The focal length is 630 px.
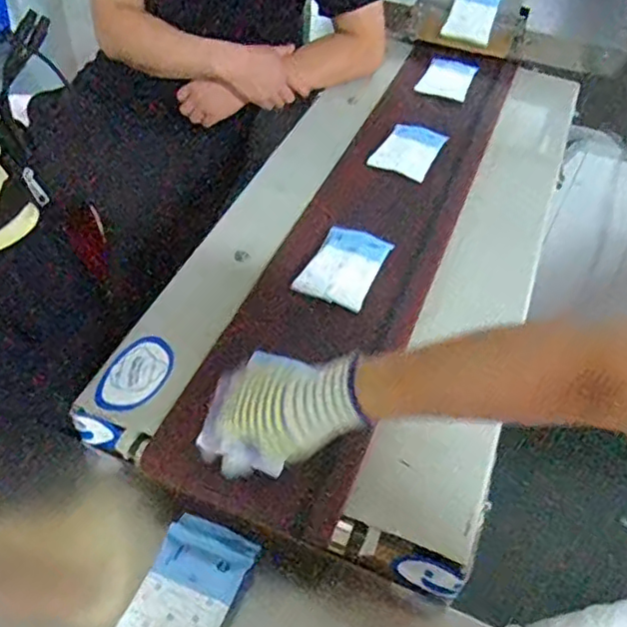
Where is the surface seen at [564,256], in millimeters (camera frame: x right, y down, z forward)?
(606, -138, 1521)

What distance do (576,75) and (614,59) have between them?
7.0 centimetres

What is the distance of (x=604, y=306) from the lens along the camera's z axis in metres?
1.60

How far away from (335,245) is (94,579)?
25.22 inches

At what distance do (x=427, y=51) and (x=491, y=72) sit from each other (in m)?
0.12

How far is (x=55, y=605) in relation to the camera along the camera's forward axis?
965 mm

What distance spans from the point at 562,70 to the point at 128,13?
30.85 inches

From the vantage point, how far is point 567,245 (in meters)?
1.50

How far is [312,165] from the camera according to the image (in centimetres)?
103.9

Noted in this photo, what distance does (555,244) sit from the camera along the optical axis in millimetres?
1502

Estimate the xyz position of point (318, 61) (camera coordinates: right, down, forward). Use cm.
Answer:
(0.9, -43.3, 108.3)

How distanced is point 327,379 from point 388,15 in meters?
0.88

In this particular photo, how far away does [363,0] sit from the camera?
1081mm

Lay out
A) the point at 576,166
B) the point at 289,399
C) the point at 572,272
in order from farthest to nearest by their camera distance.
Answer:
the point at 572,272 > the point at 576,166 > the point at 289,399

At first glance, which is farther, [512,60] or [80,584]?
[512,60]

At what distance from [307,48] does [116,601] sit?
3.102 ft

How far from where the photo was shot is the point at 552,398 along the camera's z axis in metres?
0.43

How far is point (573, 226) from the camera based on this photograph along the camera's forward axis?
145.3cm

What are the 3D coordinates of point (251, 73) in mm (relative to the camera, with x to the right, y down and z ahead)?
(-102, -391, 1027)

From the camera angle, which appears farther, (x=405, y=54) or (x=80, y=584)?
(x=405, y=54)

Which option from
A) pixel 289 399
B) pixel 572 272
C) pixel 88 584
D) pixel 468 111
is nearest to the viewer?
pixel 289 399

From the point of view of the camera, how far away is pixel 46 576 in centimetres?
97.1
